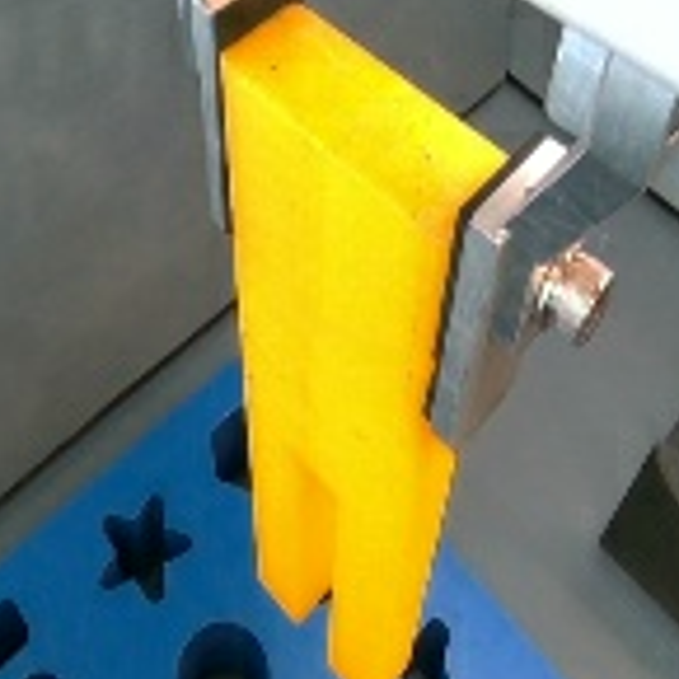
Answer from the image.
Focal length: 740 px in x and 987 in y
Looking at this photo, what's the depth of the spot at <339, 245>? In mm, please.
134 mm
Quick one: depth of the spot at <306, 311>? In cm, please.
15 cm
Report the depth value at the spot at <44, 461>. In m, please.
0.43 m
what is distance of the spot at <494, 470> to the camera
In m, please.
0.45 m
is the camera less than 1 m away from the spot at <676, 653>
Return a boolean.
True
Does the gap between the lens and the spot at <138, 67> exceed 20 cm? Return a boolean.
True
